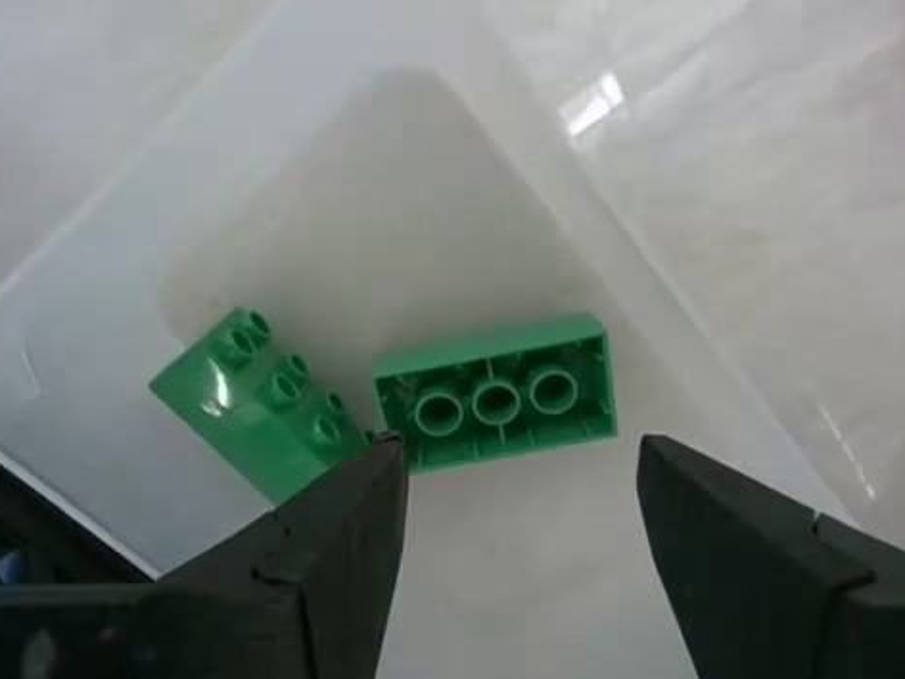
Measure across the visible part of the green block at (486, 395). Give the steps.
Physical size ~ 6.4 cm
Edge pixels: (382, 416), (608, 372)
Size in the image = sqrt((608 - 382)**2 + (416 - 372)**2) = 230 px
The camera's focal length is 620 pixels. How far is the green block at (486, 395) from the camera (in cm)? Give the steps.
Distance from the camera = focal length * physical size / size in the image = 620 * 6.4 / 230 = 17.3 cm
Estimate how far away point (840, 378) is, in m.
0.20
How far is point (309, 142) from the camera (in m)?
0.17
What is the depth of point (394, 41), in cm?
16.2
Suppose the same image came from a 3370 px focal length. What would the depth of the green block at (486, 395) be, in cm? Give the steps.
Distance from the camera = focal length * physical size / size in the image = 3370 * 6.4 / 230 = 93.8 cm
